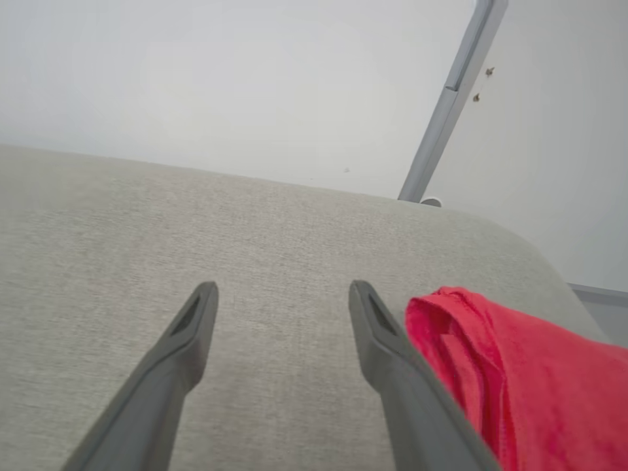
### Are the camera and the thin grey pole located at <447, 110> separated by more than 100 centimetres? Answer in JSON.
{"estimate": false}

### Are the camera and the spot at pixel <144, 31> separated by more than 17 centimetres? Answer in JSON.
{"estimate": true}

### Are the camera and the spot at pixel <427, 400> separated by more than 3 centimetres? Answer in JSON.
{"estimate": true}

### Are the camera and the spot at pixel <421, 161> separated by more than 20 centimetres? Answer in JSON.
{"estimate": true}

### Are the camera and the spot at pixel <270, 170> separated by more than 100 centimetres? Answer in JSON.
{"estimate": false}

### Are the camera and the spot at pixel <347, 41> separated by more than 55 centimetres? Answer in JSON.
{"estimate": false}

